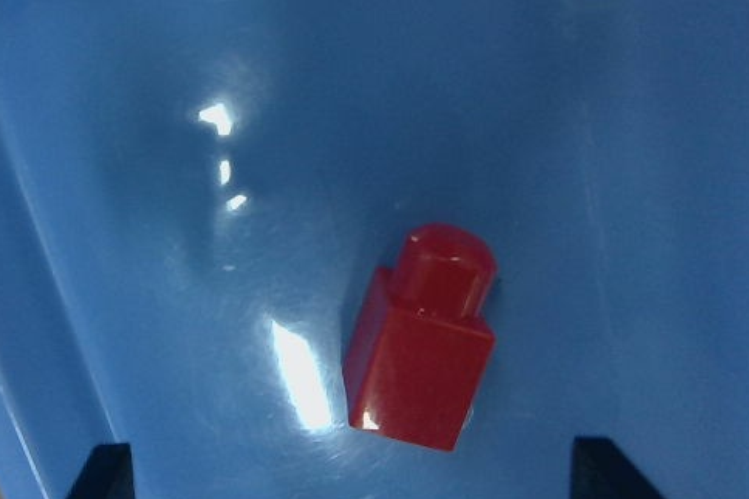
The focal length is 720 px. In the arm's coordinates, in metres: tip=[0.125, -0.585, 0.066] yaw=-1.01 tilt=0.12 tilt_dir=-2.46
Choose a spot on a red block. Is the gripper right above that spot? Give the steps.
Red block: at (423, 343)
Going straight down, the gripper lands at: (330, 335)
Gap right in the image: about 0.024 m
Gap up in the image: about 0.011 m
Image right, in the arm's axes = (cos(yaw), sin(yaw)) = (cos(-1.01), sin(-1.01)) = (0.532, -0.847)
Image up, in the arm's axes = (-sin(yaw), cos(yaw)) = (0.847, 0.532)
Move = gap right * image right + gap up * image up = 0.024 * (0.532, -0.847) + 0.011 * (0.847, 0.532) = (0.022, -0.014) m
Goal = tip + move = (0.125, -0.585) + (0.022, -0.014) = (0.147, -0.599) m
Distance to move = sqrt(0.022^2 + (-0.014)^2) = 0.026 m
Lined up (within 0.02 m)? 0.026 >= 0.02, so no
